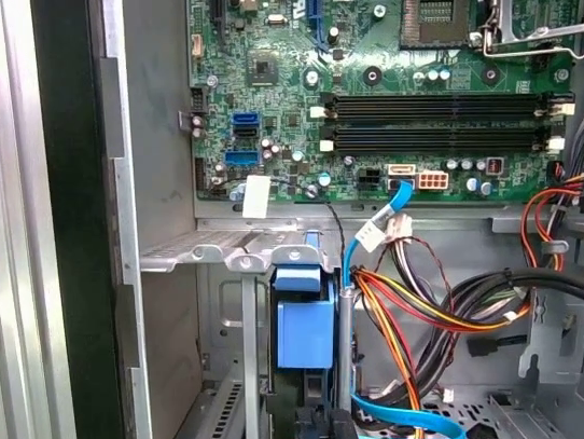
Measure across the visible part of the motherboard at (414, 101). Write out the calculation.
Physical span ≈ 23.5 cm
Endpoints: (192, 101), (572, 101)
Span in the image = 572 - 192 = 380 px
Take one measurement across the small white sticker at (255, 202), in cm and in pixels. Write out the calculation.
Physical span ≈ 2.4 cm
Endpoints: (253, 217), (259, 176)
Span in the image = √((259 - 253)² + (217 - 176)²) = 41 px
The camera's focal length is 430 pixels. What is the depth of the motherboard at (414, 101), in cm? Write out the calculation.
Distance = focal length · physical span / span in the image = 430 · 23.5 / 380 = 26.6 cm
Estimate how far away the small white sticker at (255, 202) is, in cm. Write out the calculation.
Distance = focal length · physical span / span in the image = 430 · 2.4 / 41 = 25.2 cm
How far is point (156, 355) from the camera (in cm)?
22.9
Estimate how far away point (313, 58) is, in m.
0.273
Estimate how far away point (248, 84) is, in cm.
27.8
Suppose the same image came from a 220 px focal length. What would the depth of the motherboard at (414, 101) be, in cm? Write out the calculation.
Distance = focal length · physical span / span in the image = 220 · 23.5 / 380 = 13.6 cm
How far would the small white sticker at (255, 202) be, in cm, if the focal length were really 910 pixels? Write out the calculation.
Distance = focal length · physical span / span in the image = 910 · 2.4 / 41 = 53.3 cm
